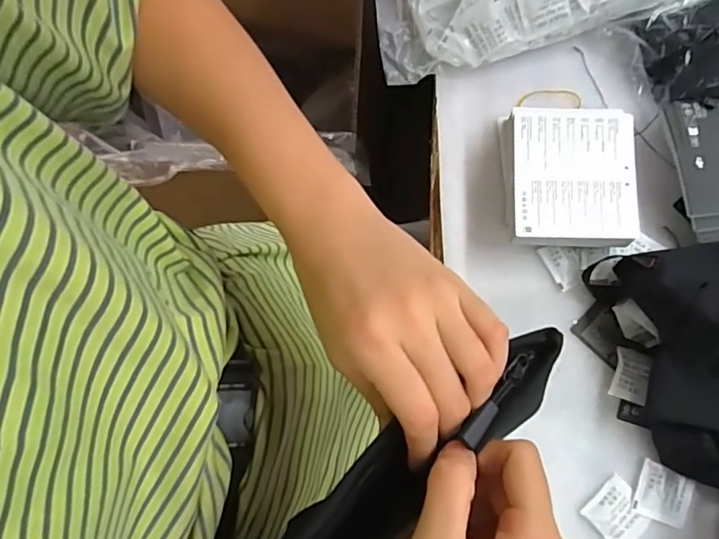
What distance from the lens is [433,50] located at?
0.46 metres

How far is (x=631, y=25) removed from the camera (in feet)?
1.45

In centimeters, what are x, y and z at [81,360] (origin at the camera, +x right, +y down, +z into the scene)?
(-11.6, 4.0, 23.4)

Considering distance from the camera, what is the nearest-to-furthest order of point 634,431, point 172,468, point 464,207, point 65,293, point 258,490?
point 65,293, point 172,468, point 258,490, point 634,431, point 464,207

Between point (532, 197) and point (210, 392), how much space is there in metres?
0.26

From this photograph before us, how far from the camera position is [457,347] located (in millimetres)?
217

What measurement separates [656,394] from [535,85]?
285 millimetres

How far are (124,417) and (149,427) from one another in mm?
13

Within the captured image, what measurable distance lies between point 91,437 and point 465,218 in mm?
303

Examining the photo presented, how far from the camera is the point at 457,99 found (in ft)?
1.50

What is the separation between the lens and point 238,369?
0.32 meters

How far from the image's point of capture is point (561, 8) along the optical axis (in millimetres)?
421

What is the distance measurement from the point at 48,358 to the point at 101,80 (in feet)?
0.55

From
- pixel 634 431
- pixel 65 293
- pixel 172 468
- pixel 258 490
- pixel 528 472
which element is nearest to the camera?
pixel 528 472

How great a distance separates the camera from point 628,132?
382mm

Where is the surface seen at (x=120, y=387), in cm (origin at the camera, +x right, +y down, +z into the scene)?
(-10.6, 5.5, 24.7)

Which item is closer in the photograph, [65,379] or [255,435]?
[65,379]

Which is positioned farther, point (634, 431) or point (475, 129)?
point (475, 129)

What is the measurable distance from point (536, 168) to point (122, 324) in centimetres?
29.4

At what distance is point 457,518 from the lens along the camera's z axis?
188mm

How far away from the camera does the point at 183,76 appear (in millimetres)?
315

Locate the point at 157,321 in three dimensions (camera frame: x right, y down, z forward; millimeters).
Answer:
(-91, 25, 252)

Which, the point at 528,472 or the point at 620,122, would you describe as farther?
the point at 620,122
